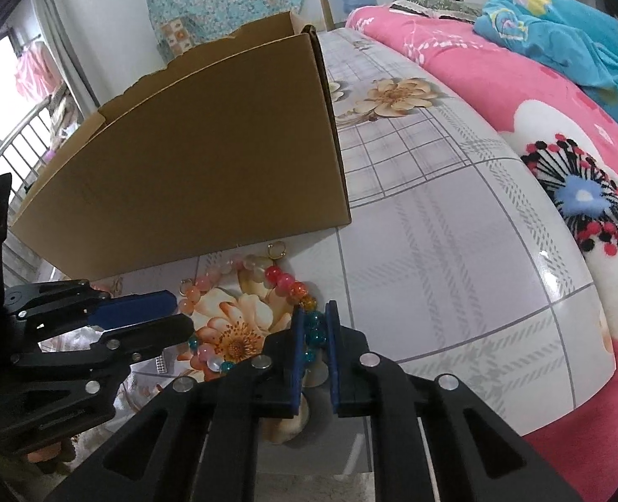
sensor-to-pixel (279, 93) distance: 3.2 inches
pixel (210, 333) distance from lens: 5.5 inches
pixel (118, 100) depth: 9.1 inches
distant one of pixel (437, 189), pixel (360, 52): Pixel (360, 52)
